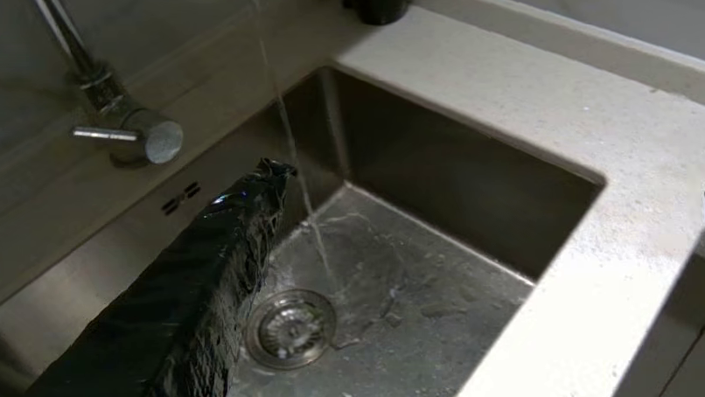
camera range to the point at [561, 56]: 69 centimeters
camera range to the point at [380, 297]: 74 centimeters
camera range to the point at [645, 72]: 62 centimeters
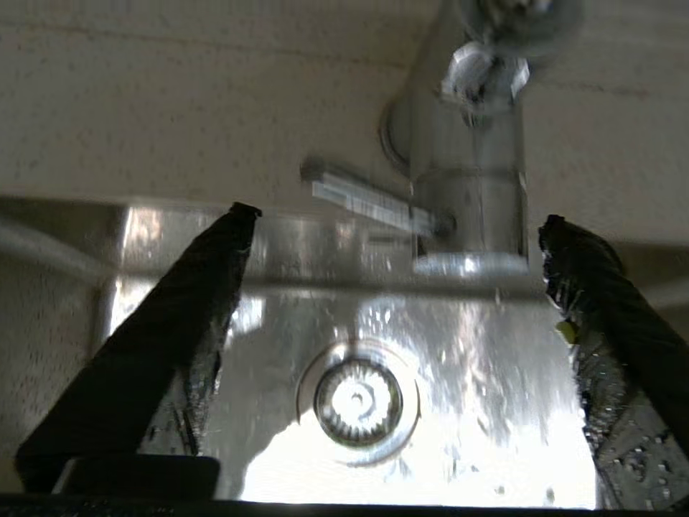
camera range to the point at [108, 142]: 24 centimeters
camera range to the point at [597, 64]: 26 centimeters
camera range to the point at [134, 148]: 24 centimeters
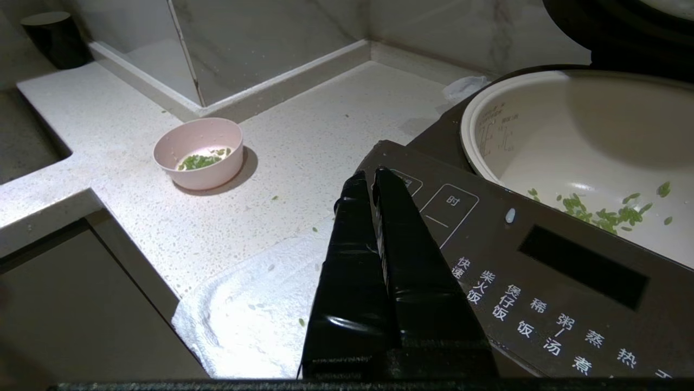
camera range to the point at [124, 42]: 64 centimeters
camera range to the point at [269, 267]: 37 centimeters
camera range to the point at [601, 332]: 12 centimeters
